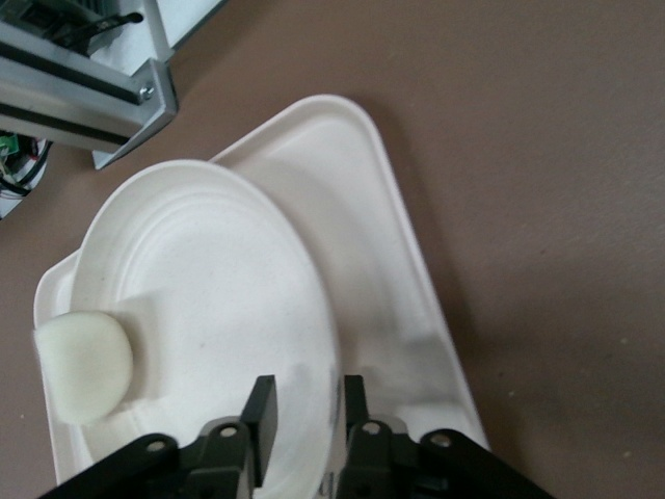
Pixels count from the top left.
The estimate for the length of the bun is 6.0 cm.
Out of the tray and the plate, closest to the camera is the tray.
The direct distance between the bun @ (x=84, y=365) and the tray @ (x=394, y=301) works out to 17.0 cm.
